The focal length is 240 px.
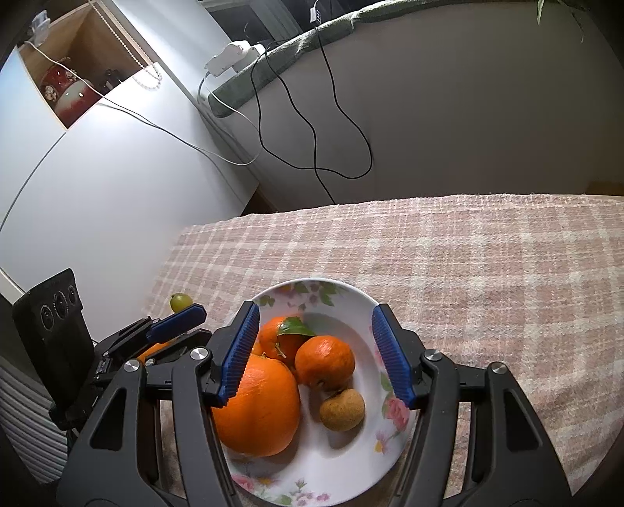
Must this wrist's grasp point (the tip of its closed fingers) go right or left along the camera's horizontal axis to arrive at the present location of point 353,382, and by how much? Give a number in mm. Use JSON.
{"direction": "right", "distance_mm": 26}

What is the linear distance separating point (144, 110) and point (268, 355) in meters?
0.608

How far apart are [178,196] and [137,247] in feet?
0.534

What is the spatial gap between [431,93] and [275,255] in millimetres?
395

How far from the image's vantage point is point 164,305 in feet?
1.173

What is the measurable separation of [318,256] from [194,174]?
0.478 meters

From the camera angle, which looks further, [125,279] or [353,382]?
[125,279]

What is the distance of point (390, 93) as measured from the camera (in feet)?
1.206

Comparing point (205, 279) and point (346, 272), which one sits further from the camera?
point (205, 279)

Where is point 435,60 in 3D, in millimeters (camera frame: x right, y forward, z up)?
(209, 278, 319)

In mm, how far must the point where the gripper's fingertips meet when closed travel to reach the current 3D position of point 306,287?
59

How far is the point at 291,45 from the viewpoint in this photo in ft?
1.106

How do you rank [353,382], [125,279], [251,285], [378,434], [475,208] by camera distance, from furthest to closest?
[125,279]
[251,285]
[475,208]
[353,382]
[378,434]

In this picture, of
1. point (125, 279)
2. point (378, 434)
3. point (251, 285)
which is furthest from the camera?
point (125, 279)

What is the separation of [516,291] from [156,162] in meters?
0.660

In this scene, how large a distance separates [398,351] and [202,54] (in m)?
0.839

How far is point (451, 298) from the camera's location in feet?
0.505

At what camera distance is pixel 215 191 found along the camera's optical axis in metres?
0.605

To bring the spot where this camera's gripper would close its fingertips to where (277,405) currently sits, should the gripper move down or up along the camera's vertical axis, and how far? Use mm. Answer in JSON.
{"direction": "down", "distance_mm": 59}

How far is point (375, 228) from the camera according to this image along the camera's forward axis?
231mm

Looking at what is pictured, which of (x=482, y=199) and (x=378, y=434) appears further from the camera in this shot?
(x=482, y=199)

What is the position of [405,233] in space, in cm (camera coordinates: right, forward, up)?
(8.4, 20.9, 1.2)

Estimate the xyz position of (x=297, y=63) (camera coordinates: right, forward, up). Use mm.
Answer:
(-31, 364, 352)

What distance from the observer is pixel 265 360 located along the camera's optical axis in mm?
142

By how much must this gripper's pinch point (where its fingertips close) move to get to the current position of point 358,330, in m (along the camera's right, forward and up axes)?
(0.029, 0.026, -0.021)

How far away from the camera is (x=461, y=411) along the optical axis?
0.340ft

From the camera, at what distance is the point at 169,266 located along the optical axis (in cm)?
43.3
